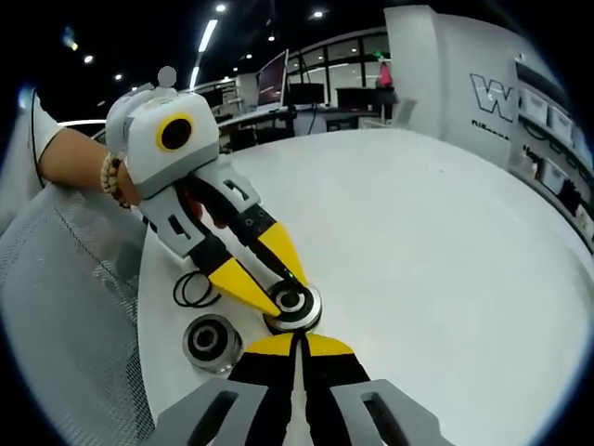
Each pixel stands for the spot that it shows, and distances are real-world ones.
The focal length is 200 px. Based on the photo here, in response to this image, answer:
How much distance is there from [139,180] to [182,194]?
0.143 ft

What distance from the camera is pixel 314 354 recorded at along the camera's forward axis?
0.257ft

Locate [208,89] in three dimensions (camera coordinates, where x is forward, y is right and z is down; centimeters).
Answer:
(383.2, -250.0, -399.4)

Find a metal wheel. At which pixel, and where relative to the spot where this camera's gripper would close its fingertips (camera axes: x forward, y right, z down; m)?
(294, 305), offset (-0.002, -0.007, -0.016)

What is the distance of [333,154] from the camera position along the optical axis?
1.448 ft

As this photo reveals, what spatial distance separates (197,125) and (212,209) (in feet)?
0.235

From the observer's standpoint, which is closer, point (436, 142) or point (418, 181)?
point (418, 181)

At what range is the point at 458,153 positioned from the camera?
54.6 cm

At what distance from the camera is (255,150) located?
0.538 m

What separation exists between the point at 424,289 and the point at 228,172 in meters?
0.191

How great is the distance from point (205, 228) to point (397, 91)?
250.1 cm

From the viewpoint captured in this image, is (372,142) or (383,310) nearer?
(383,310)

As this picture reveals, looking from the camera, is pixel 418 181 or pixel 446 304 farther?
pixel 418 181

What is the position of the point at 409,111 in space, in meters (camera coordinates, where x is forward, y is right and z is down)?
(1.507, 1.143, -1.287)

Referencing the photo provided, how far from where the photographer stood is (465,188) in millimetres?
296

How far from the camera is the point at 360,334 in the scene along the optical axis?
0.400ft

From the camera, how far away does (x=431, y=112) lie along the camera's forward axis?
4.692 ft

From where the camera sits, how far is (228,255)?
0.116m
